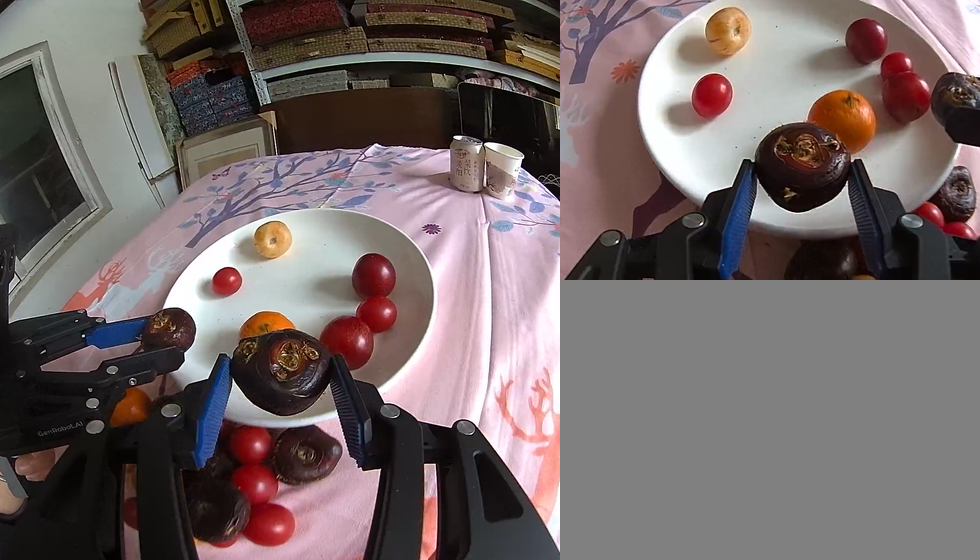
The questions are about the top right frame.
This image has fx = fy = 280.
required jaw opening for the yellow fruit seen at (729, 30) = 4 cm.
